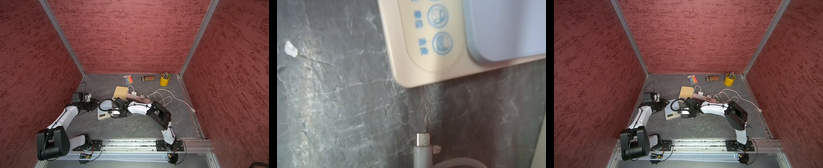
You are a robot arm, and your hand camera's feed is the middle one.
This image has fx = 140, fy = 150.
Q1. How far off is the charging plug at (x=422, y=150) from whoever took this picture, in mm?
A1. 80 millimetres

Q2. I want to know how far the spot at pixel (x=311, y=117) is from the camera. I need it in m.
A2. 0.095 metres

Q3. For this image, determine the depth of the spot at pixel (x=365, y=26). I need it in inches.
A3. 4.0 inches

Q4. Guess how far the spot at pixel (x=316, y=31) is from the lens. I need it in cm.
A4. 9.7 centimetres

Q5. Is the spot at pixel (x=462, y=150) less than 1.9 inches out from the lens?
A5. no

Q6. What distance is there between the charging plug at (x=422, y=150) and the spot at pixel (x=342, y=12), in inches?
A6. 3.7 inches

